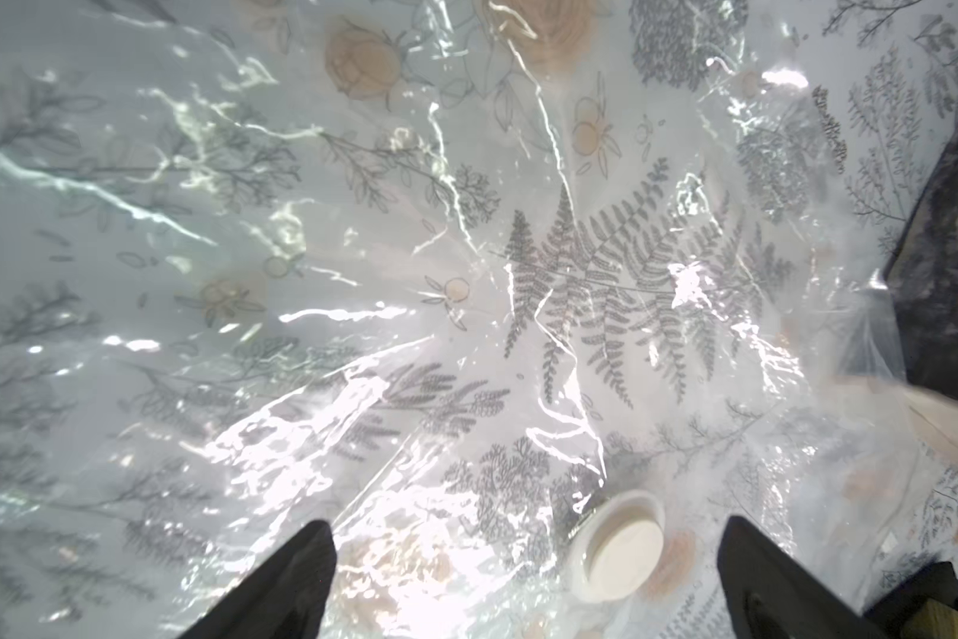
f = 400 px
Prompt: vertical gripper-frame offset to the crinkled vacuum bag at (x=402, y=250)?
Response: Up by 1.8 in.

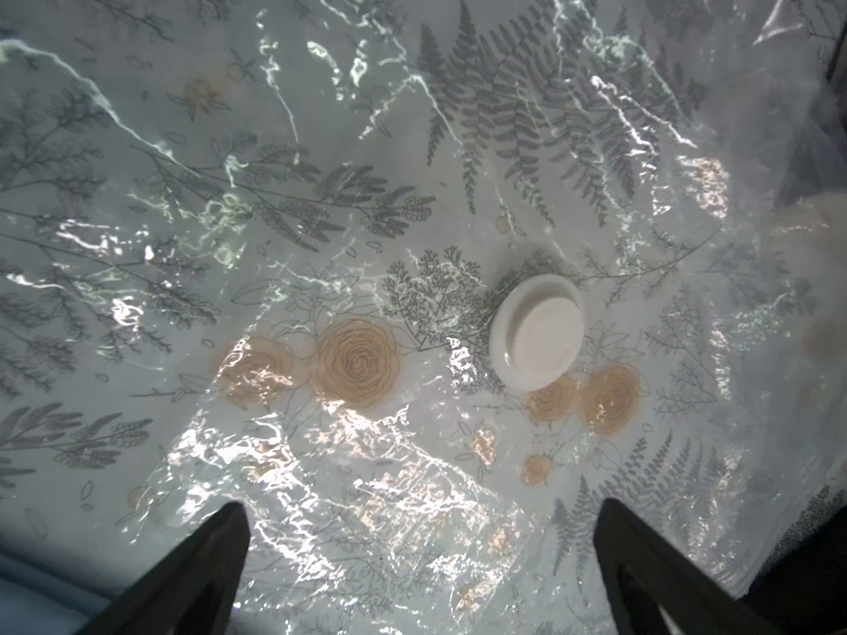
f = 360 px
Prompt: vertical gripper-frame offset to the crinkled vacuum bag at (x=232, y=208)?
Response: Up by 2.4 in.

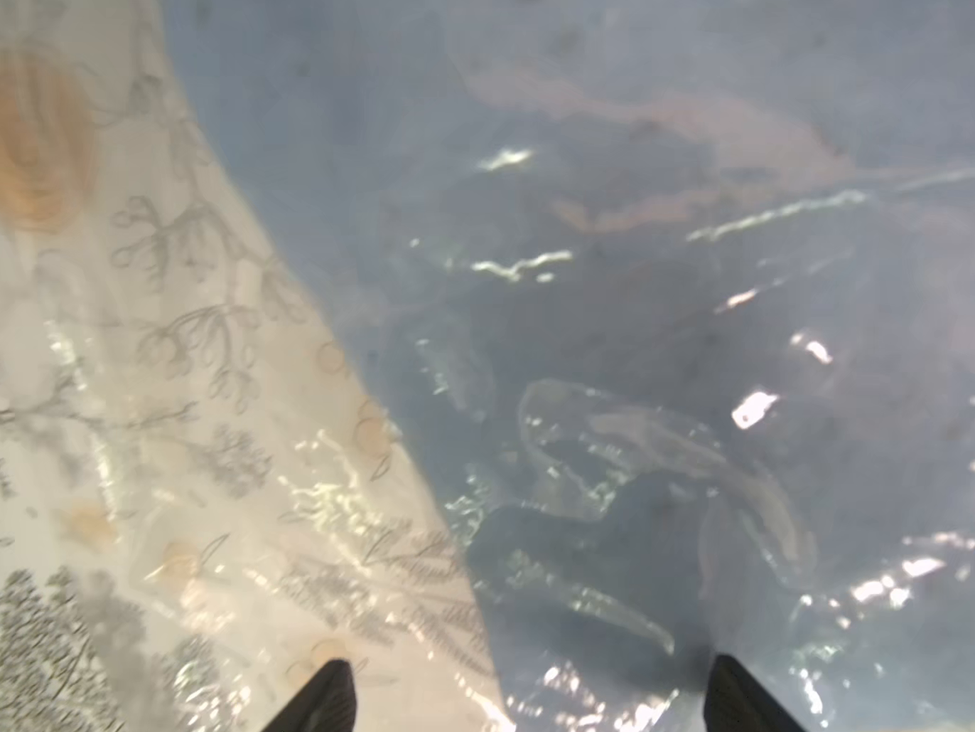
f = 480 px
Prompt: vertical gripper-frame offset to the crinkled vacuum bag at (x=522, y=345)?
Response: Up by 2.0 in.

